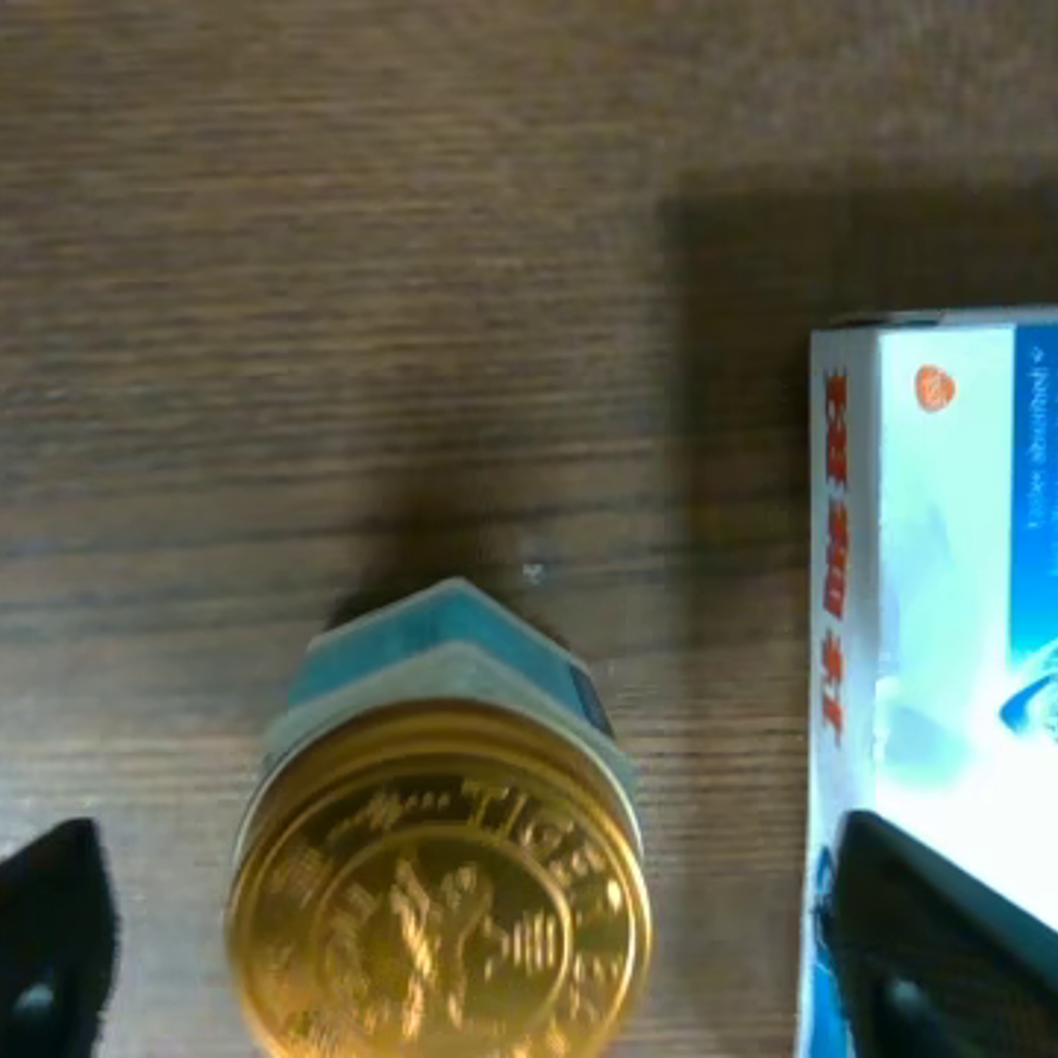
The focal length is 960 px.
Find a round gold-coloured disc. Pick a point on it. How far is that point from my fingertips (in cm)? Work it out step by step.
Where the fingertips would meet: pixel (470, 867), depth ≈ 9.5 cm
Round gold-coloured disc: pixel (439, 921), depth ≈ 8.5 cm
Forward = object depth - fingertip depth = 8.5 - 9.5 = -1.0 cm
Right of the fingertips ≈ -0.3 cm
Down from the fingertips ≈ 0.1 cm
Straight-line distance = sqrt(forward^2 + right^2 + down^2) = sqrt((-1.0)^2 + (-0.3)^2 + 0.1^2) = 1.0 cm
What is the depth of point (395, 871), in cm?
8.4
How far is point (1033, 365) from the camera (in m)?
0.10
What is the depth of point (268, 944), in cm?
8.5
